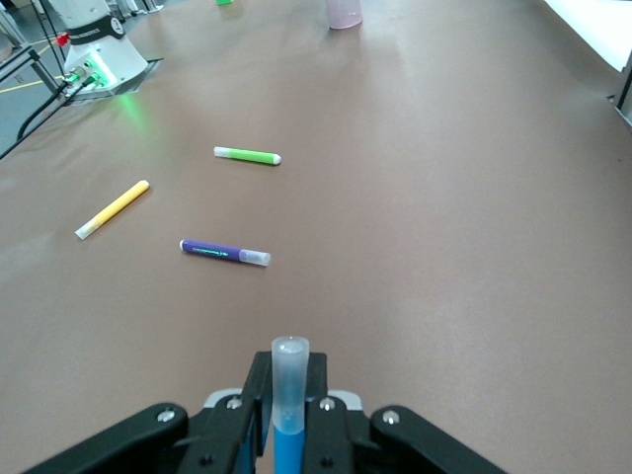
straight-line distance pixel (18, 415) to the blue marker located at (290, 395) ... 40 cm
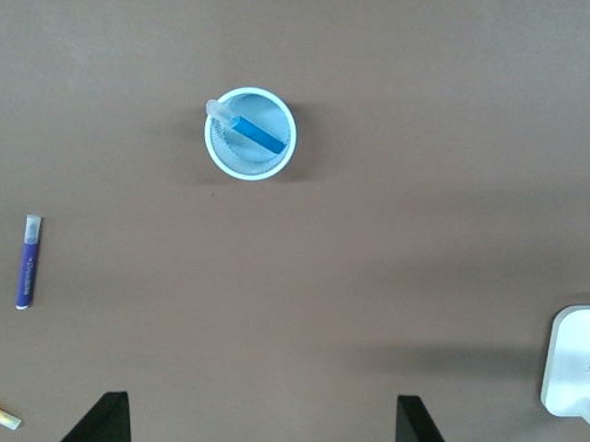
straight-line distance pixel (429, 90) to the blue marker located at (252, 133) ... 22 cm
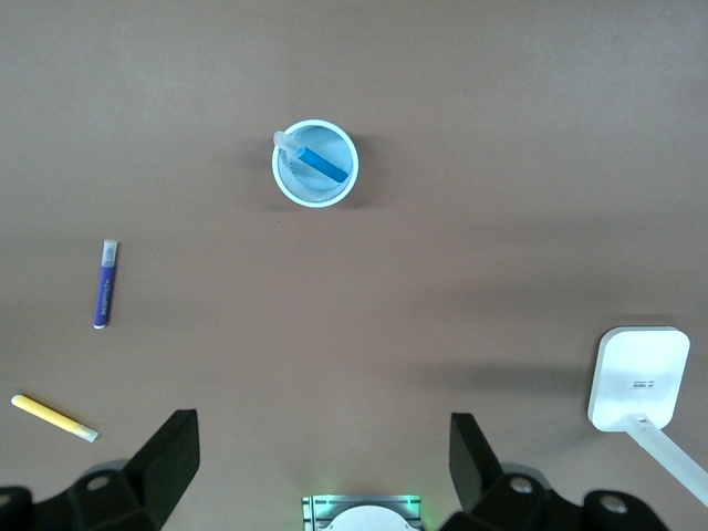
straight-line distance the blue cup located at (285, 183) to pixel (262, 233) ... 11 cm
